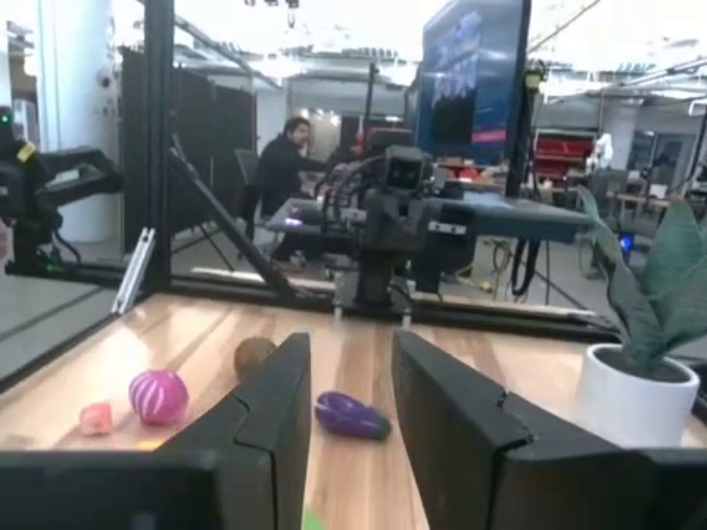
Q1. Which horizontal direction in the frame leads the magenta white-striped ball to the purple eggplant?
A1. right

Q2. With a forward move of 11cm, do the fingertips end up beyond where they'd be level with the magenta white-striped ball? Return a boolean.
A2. false

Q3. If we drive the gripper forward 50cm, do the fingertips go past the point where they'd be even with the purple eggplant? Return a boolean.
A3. true

